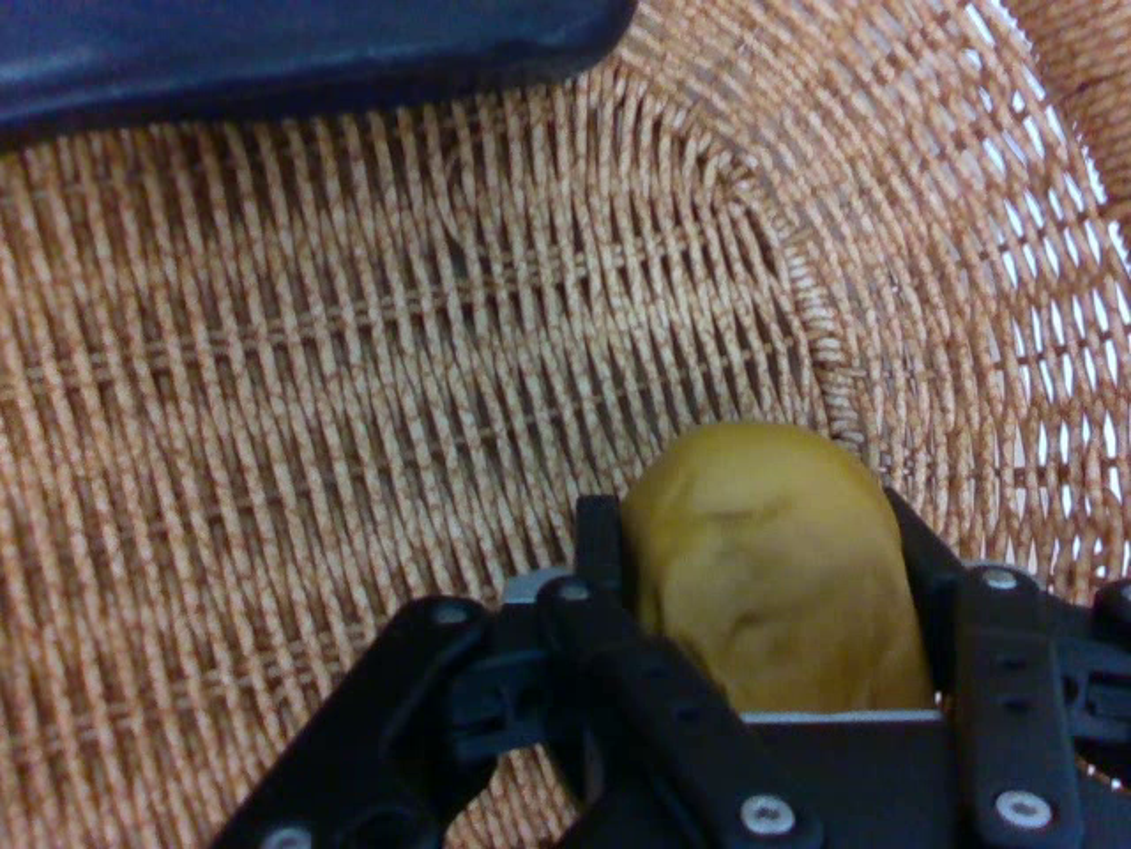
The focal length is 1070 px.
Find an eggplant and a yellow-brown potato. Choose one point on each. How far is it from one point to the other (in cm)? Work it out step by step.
Eggplant: pixel (264, 55), depth ≈ 17.0 cm
Yellow-brown potato: pixel (767, 566), depth ≈ 15.5 cm
Offset in the image plane ≈ 11.0 cm
Depth offset = 17.0 - 15.5 = 1.5 cm
Distance = √(offset in the image plane² + depth offset²) = √(11.0² + 1.5²) = 11.1 cm
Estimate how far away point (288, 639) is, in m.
0.191
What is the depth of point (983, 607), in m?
0.135
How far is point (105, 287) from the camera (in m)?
0.190
